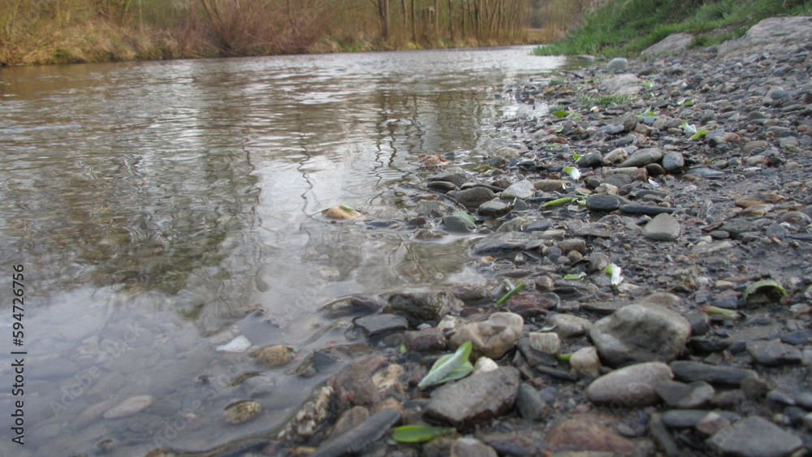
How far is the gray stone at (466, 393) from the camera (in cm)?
46.6
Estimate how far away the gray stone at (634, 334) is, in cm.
49.4
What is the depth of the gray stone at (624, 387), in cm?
45.3
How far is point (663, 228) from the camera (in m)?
0.75
